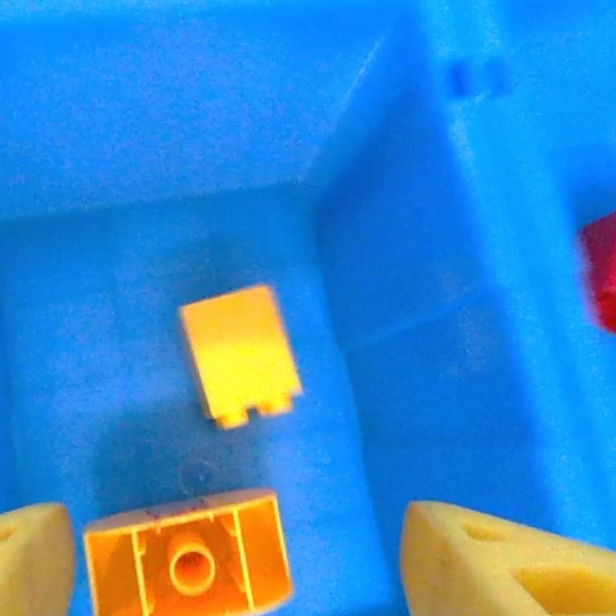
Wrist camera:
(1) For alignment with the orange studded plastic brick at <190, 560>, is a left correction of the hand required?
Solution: Yep
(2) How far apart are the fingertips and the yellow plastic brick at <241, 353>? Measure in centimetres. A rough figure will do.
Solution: Approximately 11 cm.
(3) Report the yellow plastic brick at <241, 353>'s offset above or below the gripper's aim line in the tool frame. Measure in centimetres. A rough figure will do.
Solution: The up/down move of the end effector in its own frame that lines it up with the yellow plastic brick at <241, 353> is 3 cm down.
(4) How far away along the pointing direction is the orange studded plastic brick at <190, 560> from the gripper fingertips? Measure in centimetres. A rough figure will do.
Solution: Still 6 cm.
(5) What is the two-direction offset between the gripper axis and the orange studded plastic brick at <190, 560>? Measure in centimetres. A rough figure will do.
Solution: You'd move 1 cm to the left and 8 cm down.
